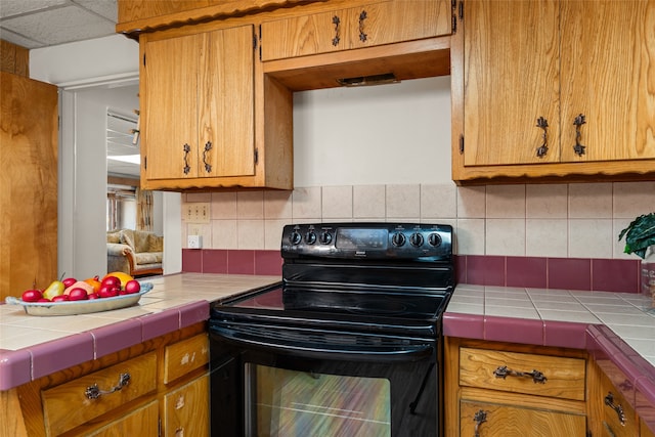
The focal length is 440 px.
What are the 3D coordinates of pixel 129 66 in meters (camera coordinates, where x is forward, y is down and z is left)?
(2.53, -0.88, 1.14)

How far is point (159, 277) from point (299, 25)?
4.22ft

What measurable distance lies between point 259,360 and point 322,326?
10.3 inches

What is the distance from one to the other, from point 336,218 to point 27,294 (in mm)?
1213

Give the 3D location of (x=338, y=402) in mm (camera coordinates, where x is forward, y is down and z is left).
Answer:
(1320, 553, -32)

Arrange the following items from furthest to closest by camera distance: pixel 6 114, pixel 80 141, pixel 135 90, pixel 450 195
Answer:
pixel 135 90, pixel 80 141, pixel 6 114, pixel 450 195

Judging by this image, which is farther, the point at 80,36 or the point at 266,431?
the point at 80,36

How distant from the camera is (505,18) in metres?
1.48

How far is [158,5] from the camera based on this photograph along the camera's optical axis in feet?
6.21

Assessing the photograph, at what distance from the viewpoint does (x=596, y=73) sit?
1400 mm

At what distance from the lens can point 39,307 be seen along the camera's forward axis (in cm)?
122

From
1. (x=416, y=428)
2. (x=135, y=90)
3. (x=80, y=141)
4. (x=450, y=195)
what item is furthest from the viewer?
(x=135, y=90)

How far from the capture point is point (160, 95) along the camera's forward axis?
76.7 inches

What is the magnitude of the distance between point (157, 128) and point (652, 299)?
1.97 metres

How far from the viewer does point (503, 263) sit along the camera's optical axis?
179 cm

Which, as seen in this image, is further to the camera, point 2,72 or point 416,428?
point 2,72

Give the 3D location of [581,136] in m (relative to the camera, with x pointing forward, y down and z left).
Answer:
(1.41, -0.26, -0.82)

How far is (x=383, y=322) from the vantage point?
4.08ft

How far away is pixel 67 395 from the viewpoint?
1.01m

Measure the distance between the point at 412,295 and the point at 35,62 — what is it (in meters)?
2.75

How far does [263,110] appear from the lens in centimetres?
182

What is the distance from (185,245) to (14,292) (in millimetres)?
1071
